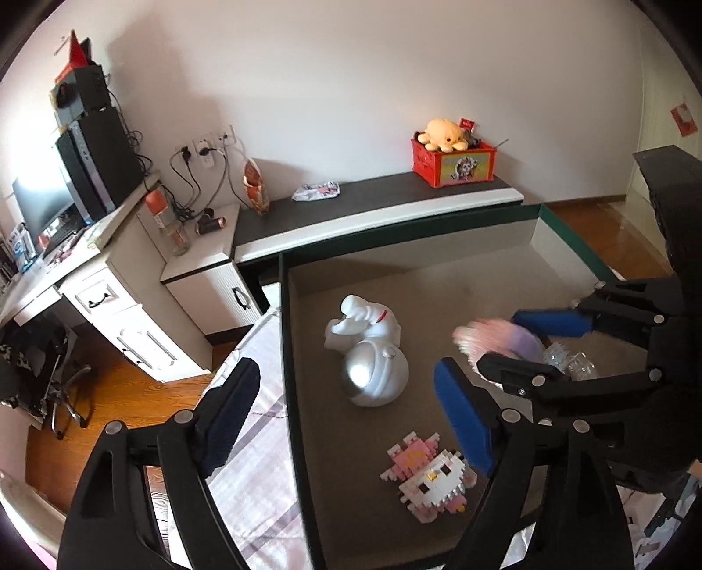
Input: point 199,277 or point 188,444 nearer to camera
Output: It's point 188,444.
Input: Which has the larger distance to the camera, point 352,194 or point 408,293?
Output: My answer is point 352,194.
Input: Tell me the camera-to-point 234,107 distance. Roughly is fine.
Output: Roughly 0.80 meters from the viewpoint.
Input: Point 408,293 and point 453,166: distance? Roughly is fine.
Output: About 0.94 meters, straight-line.
